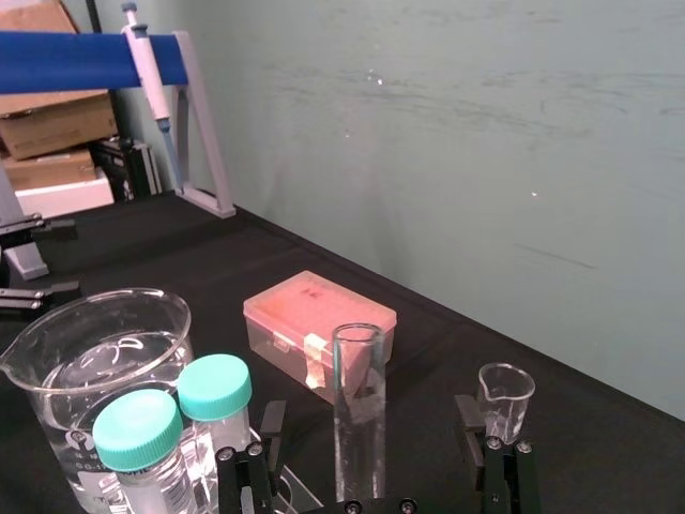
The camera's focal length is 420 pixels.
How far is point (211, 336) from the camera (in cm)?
42.9
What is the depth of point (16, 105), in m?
1.439
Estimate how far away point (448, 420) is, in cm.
33.9
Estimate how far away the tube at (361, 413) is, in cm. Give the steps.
Real span ≈ 1.8 cm
Endpoints: (333, 413), (384, 413)
Apparent span = 384 - 333 = 51 px
Depth = focal length · real span / apparent span = 420 · 1.8 / 51 = 14.8 cm
